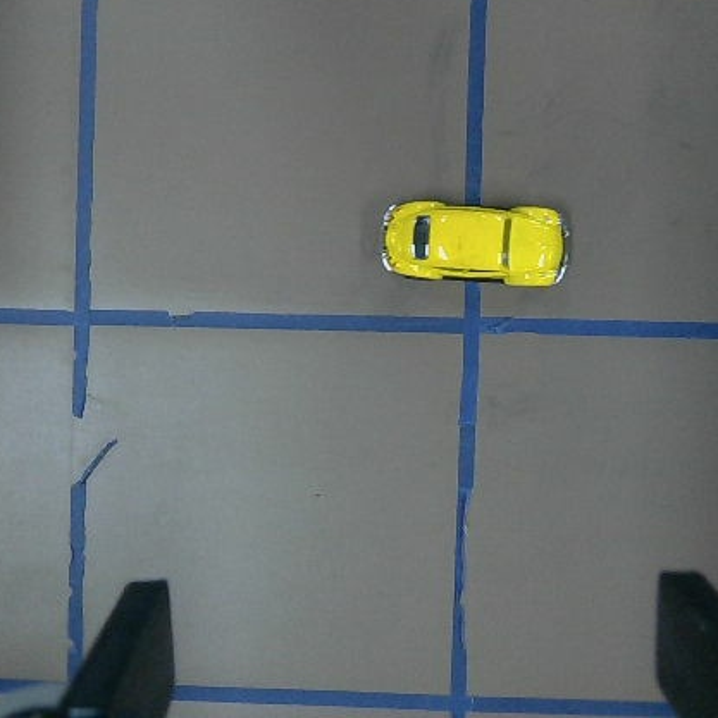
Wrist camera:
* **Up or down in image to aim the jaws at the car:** Up
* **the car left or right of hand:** Right
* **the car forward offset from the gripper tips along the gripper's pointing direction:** 32.9 centimetres
